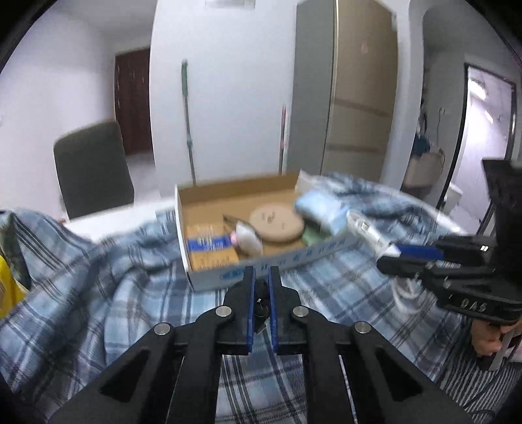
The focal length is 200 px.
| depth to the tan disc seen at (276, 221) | 290 mm |
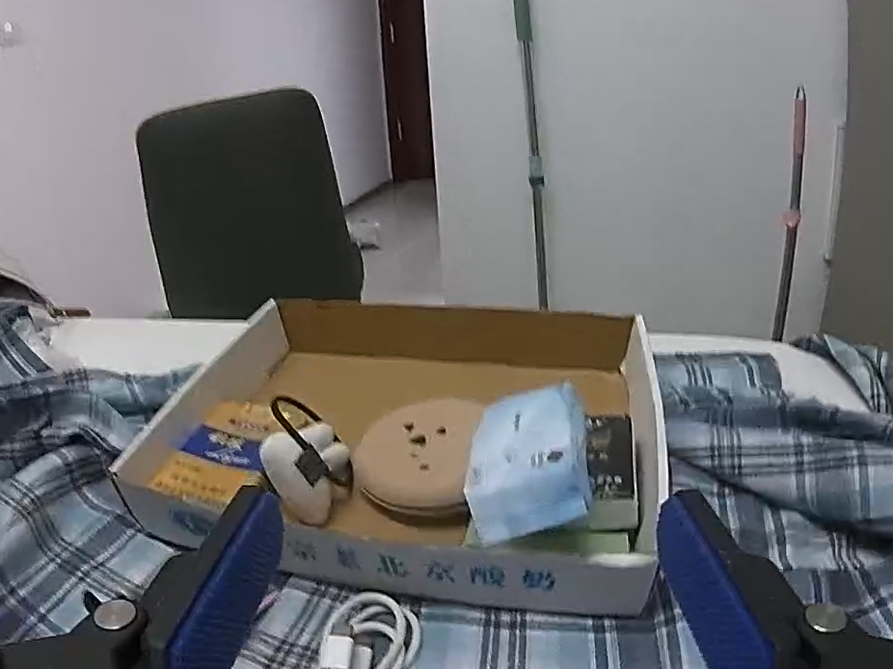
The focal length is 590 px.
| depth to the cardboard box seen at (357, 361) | 390 mm |
